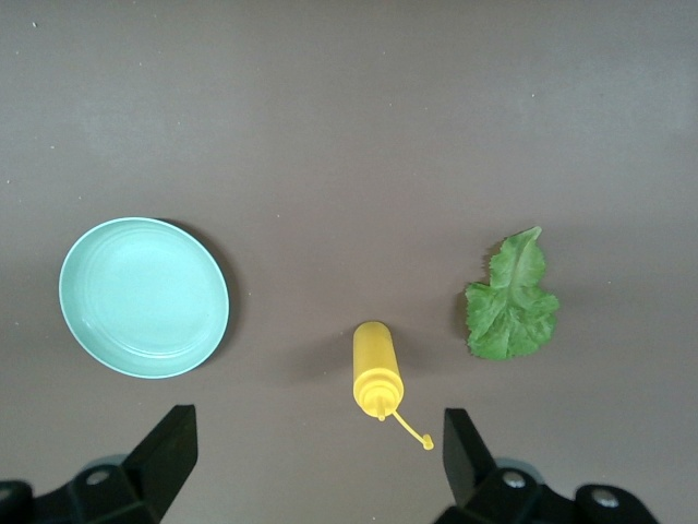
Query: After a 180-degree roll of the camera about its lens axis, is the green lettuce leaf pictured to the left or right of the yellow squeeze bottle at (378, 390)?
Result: left
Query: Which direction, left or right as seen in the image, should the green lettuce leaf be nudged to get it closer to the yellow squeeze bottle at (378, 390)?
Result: left
